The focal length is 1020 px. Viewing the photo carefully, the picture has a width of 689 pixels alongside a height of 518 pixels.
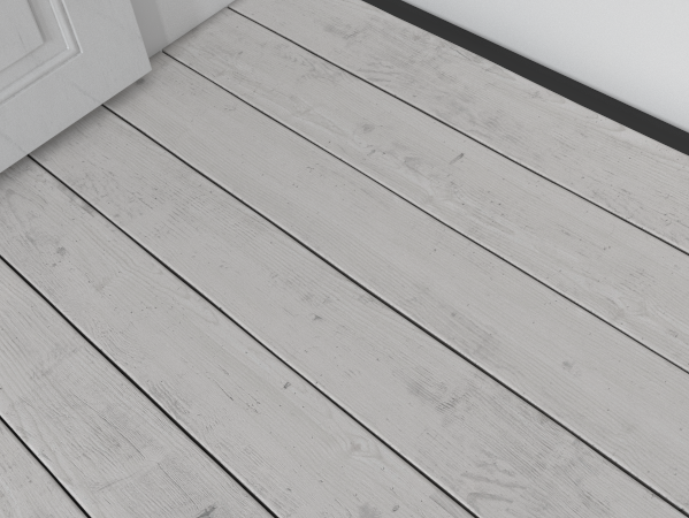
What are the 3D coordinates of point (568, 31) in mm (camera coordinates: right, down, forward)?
(378, -385, 1774)

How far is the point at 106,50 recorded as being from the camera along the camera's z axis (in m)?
1.81

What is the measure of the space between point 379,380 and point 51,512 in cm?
48

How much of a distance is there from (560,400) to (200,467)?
1.61 ft

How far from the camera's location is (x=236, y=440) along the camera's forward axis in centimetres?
139

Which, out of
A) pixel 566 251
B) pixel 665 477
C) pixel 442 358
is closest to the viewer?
pixel 665 477

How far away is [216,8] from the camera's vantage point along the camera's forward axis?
80.8 inches

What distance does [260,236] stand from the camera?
5.38ft

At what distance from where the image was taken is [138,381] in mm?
1477

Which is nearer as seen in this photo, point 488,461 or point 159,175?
point 488,461

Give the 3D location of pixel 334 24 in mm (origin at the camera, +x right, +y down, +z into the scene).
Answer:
(-21, -452, 1984)

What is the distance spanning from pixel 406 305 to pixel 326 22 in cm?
72

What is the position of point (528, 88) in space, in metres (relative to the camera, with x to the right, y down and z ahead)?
(0.32, -0.29, 1.80)

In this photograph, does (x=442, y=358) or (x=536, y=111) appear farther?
(x=536, y=111)

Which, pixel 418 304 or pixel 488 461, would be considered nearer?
pixel 488 461

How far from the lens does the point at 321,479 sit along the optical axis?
134 centimetres

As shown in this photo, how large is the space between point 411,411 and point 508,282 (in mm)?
262

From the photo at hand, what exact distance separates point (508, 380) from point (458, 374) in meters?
0.07

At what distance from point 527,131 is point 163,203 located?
0.62 meters

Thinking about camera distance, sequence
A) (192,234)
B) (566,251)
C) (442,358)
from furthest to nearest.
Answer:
(192,234), (566,251), (442,358)

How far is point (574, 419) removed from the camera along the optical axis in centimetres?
136

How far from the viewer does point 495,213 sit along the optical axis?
162cm

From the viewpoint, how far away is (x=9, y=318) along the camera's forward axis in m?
1.58
